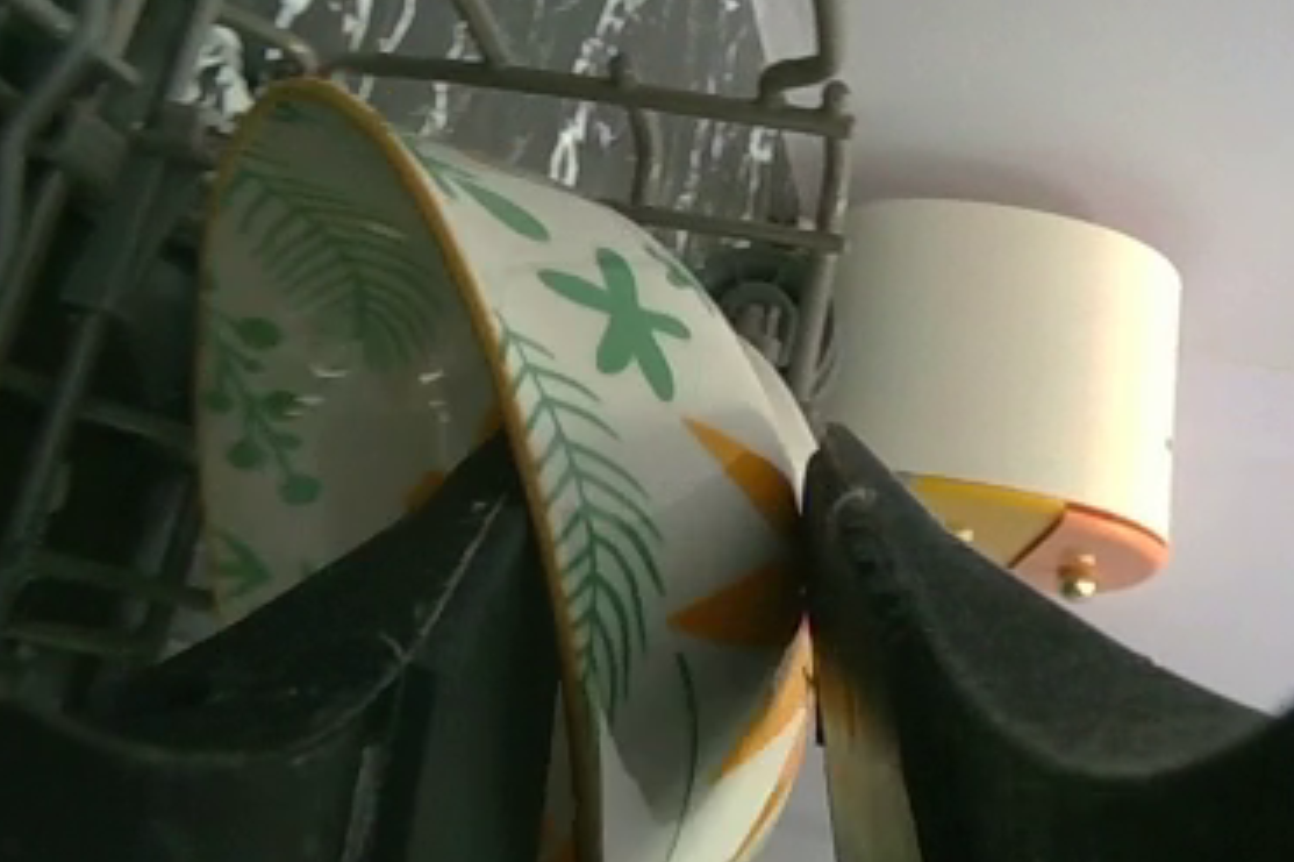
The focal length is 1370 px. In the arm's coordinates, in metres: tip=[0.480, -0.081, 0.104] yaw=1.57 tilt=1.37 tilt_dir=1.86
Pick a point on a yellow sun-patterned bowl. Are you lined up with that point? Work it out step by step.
Yellow sun-patterned bowl: pixel (409, 298)
Where the gripper would land if it went straight down: (10, 345)
Gap right in the image ≈ 0.022 m
Gap up in the image ≈ -0.001 m
Image right, in the arm's axes = (cos(yaw), sin(yaw)) = (cos(1.57), sin(1.57)) = (0.001, 1.000)
Image up, in the arm's axes = (-sin(yaw), cos(yaw)) = (-1.000, 0.001)
Move = gap right × image right + gap up × image up = 0.022 × (0.001, 1.000) + (-0.001) × (-1.000, 0.001) = (0.001, 0.022) m
Goal = tip + move = (0.480, -0.081) + (0.001, 0.022) = (0.481, -0.059) m
Length of the move = √(0.001² + 0.022²) = 0.022 m
Lined up (within 0.02 m)? 0.022 ≥ 0.02, so no
